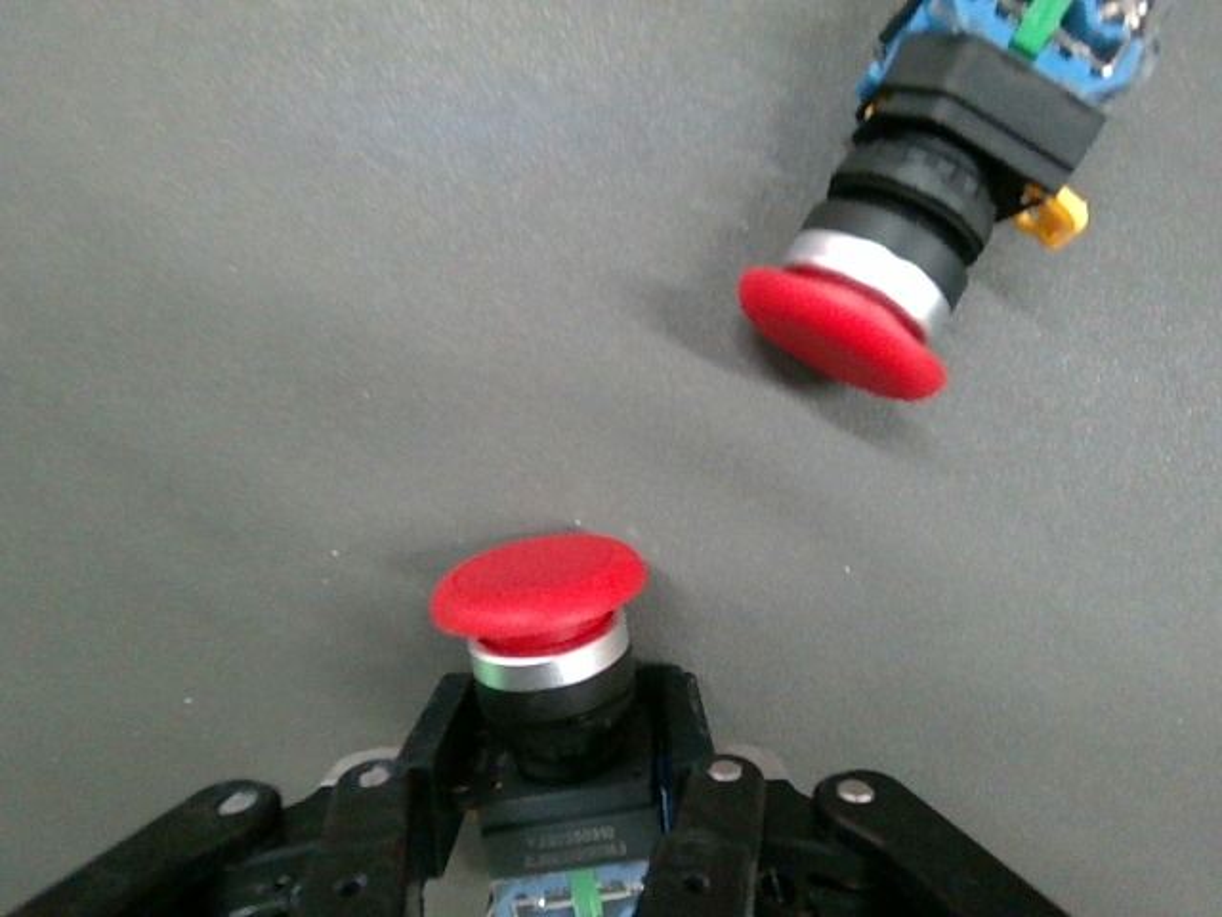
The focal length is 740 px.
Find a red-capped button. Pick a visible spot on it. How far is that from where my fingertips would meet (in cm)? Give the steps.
Where the fingertips would meet: pixel (570, 746), depth ≈ 16.4 cm
Red-capped button: pixel (825, 319), depth ≈ 11.7 cm
Ahead = object depth - fingertip depth = 11.7 - 16.4 = -4.7 cm
Right of the fingertips ≈ 4.3 cm
Down from the fingertips ≈ -8.5 cm
Straight-line distance = √(ahead² + right² + down²) = √((-4.7)² + 4.3² + (-8.5)²) = 10.6 cm
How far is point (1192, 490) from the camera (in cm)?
15.0
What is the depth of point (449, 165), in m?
0.14
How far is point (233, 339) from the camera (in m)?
0.15
